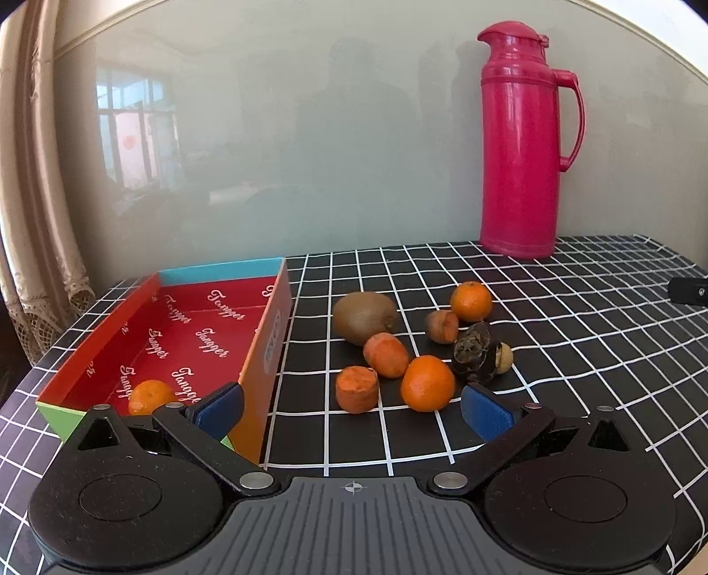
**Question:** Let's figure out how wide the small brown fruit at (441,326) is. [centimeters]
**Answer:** I'd estimate 3.0 centimeters.

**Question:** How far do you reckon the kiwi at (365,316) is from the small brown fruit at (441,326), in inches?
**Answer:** Estimated: 2.6 inches.

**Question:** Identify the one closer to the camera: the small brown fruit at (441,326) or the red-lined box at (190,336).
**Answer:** The small brown fruit is closer to the camera.

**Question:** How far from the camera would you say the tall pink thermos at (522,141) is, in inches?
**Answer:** That's 15.3 inches.

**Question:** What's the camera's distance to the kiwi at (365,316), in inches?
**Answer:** It's 10.8 inches away.

